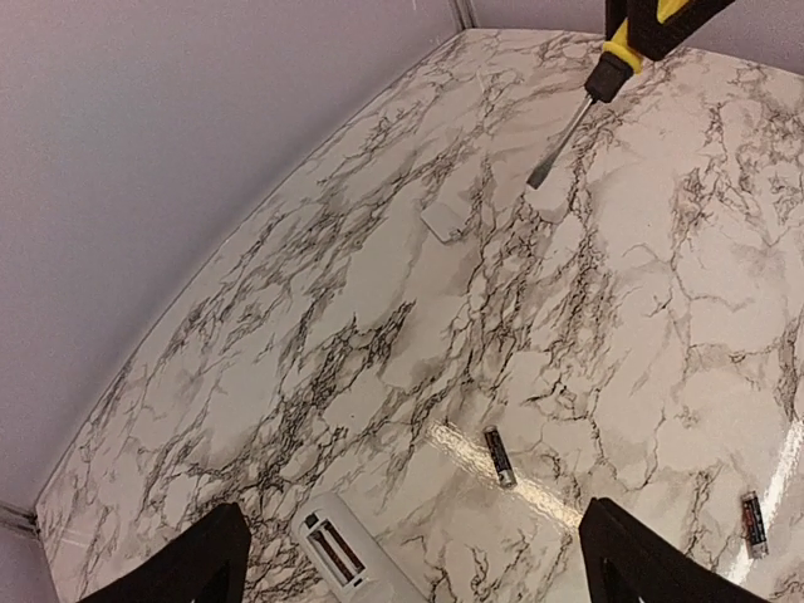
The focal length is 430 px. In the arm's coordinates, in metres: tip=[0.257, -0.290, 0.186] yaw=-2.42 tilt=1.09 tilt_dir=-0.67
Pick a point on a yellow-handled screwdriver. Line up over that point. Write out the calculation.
Yellow-handled screwdriver: at (657, 25)
Where the gripper would land: (509, 559)
Gap right in the image ≈ 0.114 m
Gap up in the image ≈ 0.142 m
Image right, in the arm's axes = (cos(yaw), sin(yaw)) = (cos(-2.42), sin(-2.42)) = (-0.751, -0.661)
Image up, in the arm's axes = (-sin(yaw), cos(yaw)) = (0.661, -0.751)
Move = gap right · image right + gap up · image up = 0.114 · (-0.751, -0.661) + 0.142 · (0.661, -0.751) = (0.008, -0.182) m
Target = tip + move = (0.257, -0.290) + (0.008, -0.182) = (0.265, -0.472) m
Length of the move = √(0.008² + (-0.182)²) = 0.182 m
Lined up before moving (within 0.02 m)? 0.182 ≥ 0.02, so no
